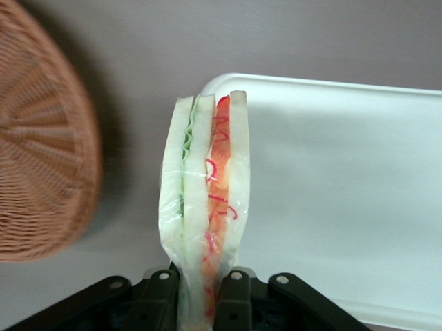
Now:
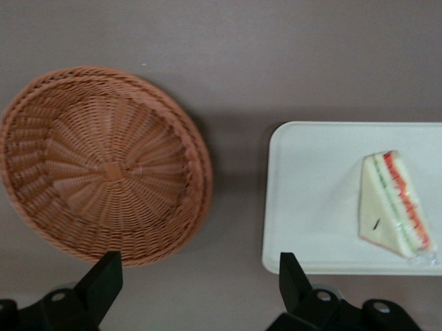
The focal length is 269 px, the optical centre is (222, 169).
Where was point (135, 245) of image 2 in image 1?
[19, 235]
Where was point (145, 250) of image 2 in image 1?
[27, 244]
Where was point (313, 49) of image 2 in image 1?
out of view
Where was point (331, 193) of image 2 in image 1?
[297, 196]
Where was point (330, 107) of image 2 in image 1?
[299, 58]
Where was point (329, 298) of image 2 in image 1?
on the gripper
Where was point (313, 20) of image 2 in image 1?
out of view
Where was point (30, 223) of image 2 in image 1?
out of view
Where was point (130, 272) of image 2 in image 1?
[31, 267]
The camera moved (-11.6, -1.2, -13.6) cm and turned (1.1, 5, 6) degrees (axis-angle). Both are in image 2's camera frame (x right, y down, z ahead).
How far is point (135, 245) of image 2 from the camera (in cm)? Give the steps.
In image 1: (19, 235)
Lens distortion: small
Corrected for the turn = (19, 235) rotated by (-1.1, -5, -6) degrees = (-13, 269)
Shift in x = -13 - 135 = -148 px
Pixels from centre = -13 - 222 = -235 px
Depth = (focal length × move right - pixels from centre × move ahead) / shift = (269 × (-11.6) - (-235) × (-13.6)) / (-148) = (-3120.4 - 3196) / (-148) = -6316.4 / (-148) = 42.7 cm
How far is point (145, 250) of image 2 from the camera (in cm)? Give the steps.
In image 1: (27, 244)
Lens distortion: small
Corrected for the turn = (27, 244) rotated by (-1.1, -5, -6) degrees = (-3, 278)
Shift in x = -3 - 145 = -148 px
Pixels from centre = -3 - 222 = -225 px
Depth = (focal length × move right - pixels from centre × move ahead) / shift = (269 × (-11.6) - (-225) × (-13.6)) / (-148) = (-3120.4 - 3060) / (-148) = -6180.4 / (-148) = 41.8 cm
